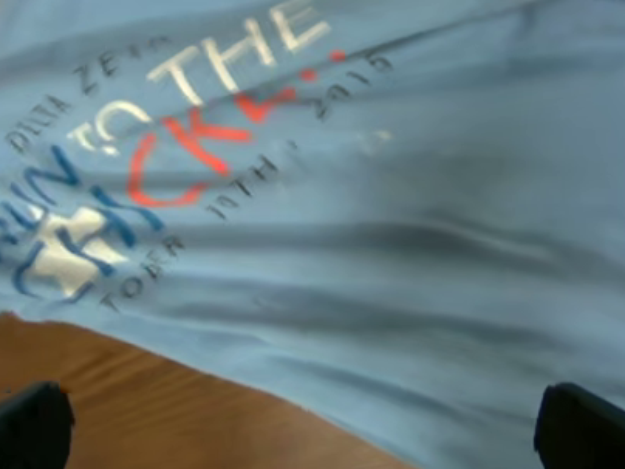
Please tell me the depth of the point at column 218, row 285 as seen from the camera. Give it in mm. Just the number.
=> 333
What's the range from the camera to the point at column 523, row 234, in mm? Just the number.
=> 293
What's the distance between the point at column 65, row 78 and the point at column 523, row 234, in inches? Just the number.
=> 11.7
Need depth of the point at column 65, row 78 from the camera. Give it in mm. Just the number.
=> 311
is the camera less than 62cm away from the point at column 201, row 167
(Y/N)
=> Y
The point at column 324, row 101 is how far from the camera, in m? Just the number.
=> 0.288
